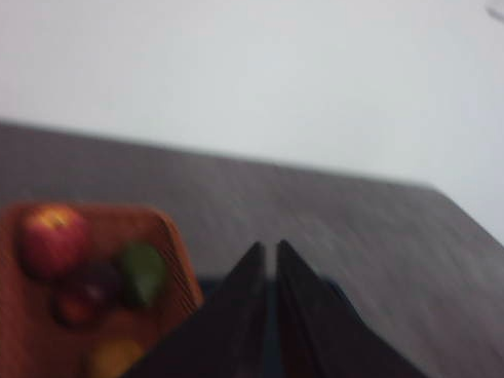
Which side edge of the image does the red apple located at x=54, y=240 fail to be nearer to than the green fruit located at x=142, y=265, right or left? right
In a 180-degree rotated copy of this photo, is the gripper to the right of the green fruit located at x=142, y=265? no
Would a gripper entering from the right border of the photo reach the red apple located at x=54, y=240 sooner than one entering from the left border? no
For a grab at the centre of this view, which way would the grab be too far relative to the brown wicker basket located at x=32, y=352, right or left? right
